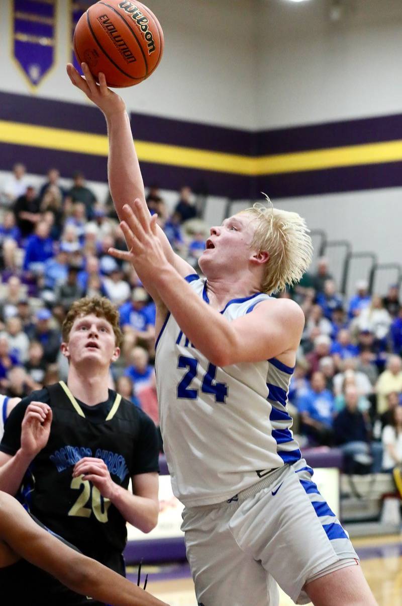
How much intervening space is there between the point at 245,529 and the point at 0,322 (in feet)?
28.3

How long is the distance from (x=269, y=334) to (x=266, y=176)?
55.1ft

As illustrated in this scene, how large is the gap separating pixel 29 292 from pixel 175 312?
1008cm

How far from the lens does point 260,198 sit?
1889cm

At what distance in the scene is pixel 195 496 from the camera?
3.00 meters

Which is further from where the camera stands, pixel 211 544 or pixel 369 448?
pixel 369 448

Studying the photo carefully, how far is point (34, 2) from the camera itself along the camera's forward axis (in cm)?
1600

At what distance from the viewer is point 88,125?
1667cm

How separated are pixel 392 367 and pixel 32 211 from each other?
19.3ft

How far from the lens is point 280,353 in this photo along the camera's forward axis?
3.02m

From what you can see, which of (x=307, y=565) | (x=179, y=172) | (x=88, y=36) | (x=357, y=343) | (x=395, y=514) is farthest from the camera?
(x=179, y=172)

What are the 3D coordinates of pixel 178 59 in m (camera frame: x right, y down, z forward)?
(-0.46, -4.90, 18.11)

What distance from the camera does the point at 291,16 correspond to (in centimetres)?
1872

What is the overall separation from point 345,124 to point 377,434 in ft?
27.5

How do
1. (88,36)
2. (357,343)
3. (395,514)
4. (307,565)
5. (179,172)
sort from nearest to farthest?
(307,565) → (88,36) → (395,514) → (357,343) → (179,172)

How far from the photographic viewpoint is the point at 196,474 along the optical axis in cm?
299

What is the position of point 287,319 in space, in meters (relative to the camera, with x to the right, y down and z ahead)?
(0.28, 0.05, 2.97)

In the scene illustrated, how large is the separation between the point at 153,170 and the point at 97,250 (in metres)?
4.44

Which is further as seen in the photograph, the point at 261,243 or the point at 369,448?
the point at 369,448

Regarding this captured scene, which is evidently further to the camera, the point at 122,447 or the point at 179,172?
the point at 179,172

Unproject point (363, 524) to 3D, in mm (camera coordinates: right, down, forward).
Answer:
(1774, 2413, 9805)

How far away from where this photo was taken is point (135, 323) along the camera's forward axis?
1230 cm

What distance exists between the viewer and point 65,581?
2725 millimetres
